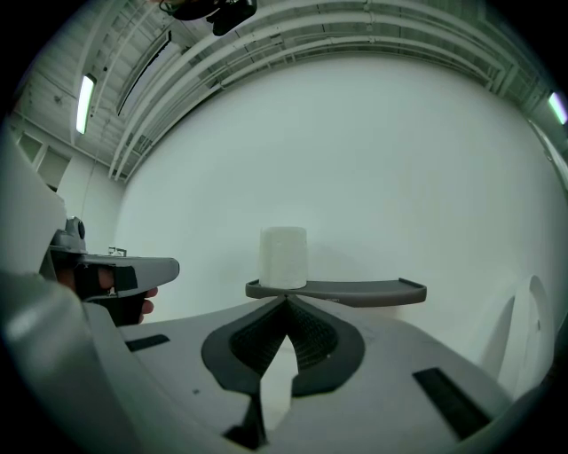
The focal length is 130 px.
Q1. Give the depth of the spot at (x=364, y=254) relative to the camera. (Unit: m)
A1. 0.258 m

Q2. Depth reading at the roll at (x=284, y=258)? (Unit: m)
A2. 0.215 m

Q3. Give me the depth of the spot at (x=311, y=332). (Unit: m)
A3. 0.075 m

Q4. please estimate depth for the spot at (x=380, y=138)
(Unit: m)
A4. 0.311 m

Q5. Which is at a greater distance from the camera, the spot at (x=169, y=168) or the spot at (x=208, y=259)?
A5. the spot at (x=169, y=168)

